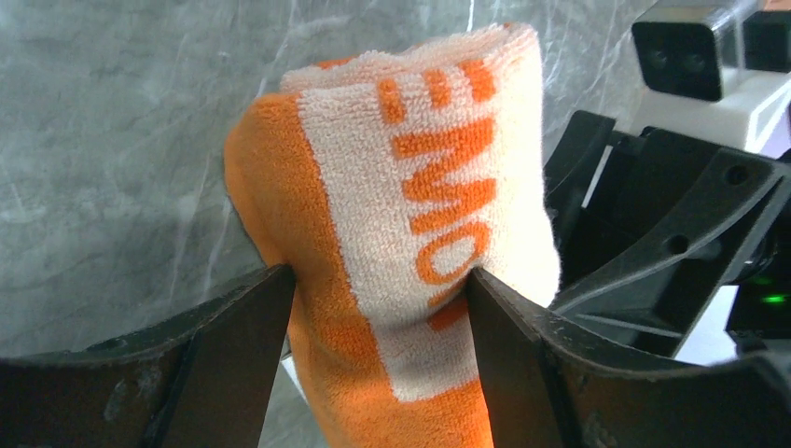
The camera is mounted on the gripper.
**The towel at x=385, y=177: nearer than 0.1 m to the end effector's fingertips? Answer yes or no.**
Yes.

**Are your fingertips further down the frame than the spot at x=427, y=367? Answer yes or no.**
No.

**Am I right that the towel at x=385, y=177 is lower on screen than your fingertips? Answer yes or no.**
No.

